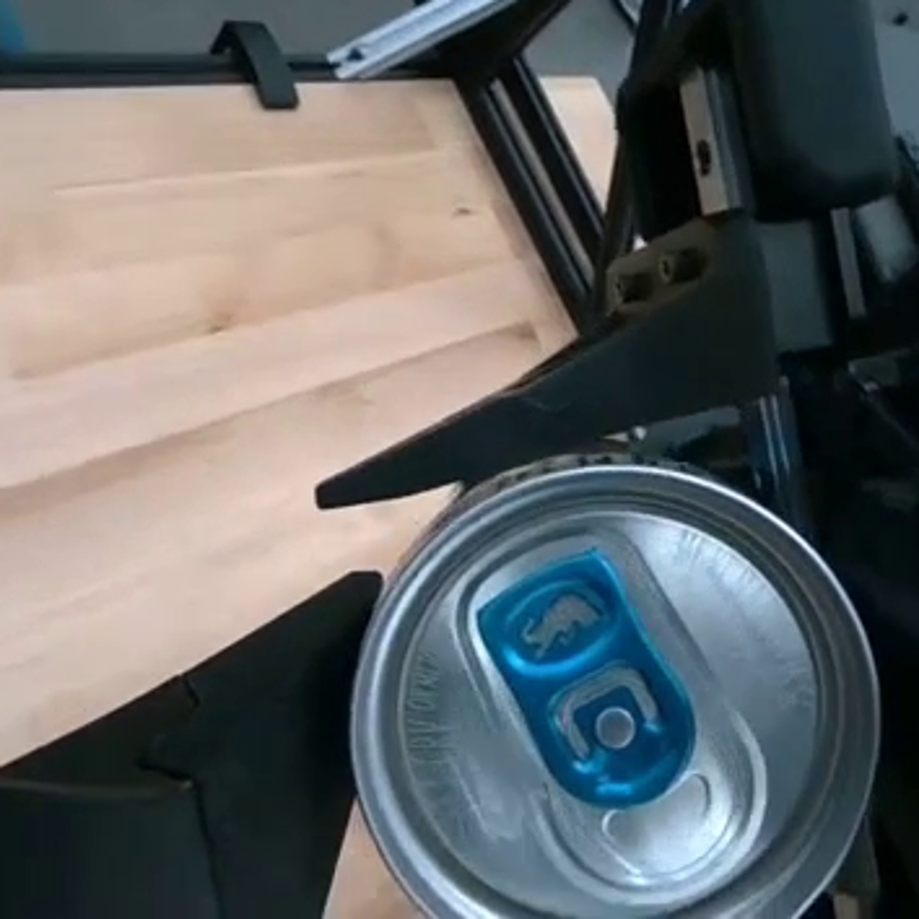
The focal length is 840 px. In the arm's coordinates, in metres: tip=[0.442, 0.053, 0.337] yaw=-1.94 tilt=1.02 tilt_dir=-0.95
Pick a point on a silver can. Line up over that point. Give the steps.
Silver can: at (613, 699)
Going straight down, the gripper lands at: (3, 763)
Gap right in the picture ≈ -0.017 m (as if seen from straight overhead; perspective puts the point's pixel right of the landing spot)
Gap up in the picture ≈ -0.016 m (as if seen from straight overhead; perspective puts the point's pixel above the landing spot)
Picture right, in the arm's axes = (cos(yaw), sin(yaw)) = (cos(-1.94), sin(-1.94)) = (-0.361, -0.933)
Picture up, in the arm's axes = (-sin(yaw), cos(yaw)) = (0.933, -0.361)
Move = gap right * picture right + gap up * picture up = -0.017 * (-0.361, -0.933) + (-0.016) * (0.933, -0.361) = (-0.009, 0.022) m
Target = tip + move = (0.442, 0.053) + (-0.009, 0.022) = (0.433, 0.075) m
Length of the move = sqrt((-0.009)^2 + 0.022^2) = 0.024 m
Lined up already (within 0.02 m)? 0.024 >= 0.02, so no
